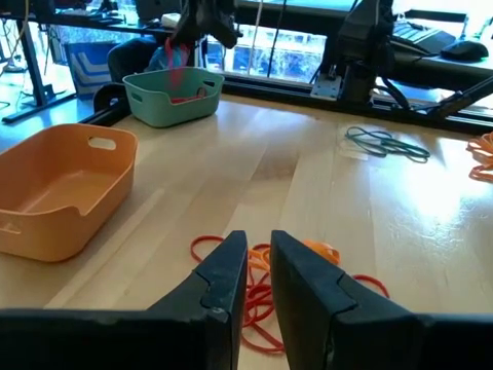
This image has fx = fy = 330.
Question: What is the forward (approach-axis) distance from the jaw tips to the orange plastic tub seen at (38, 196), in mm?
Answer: About 215 millimetres

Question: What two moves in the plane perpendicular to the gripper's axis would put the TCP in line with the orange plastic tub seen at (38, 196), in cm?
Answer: Left by 20.0 centimetres, then down by 6.7 centimetres

